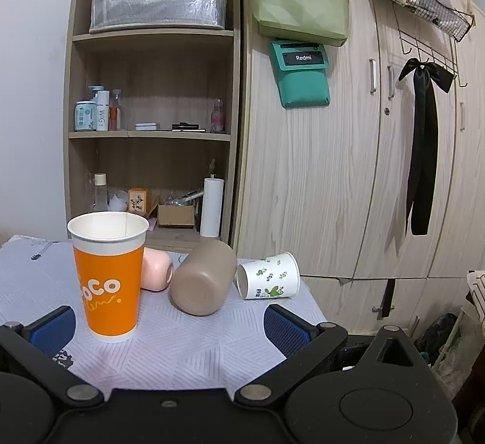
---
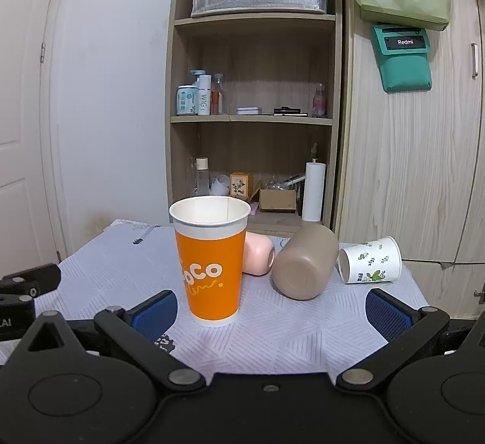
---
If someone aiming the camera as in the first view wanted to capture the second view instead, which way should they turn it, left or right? left
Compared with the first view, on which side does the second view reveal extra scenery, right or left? left
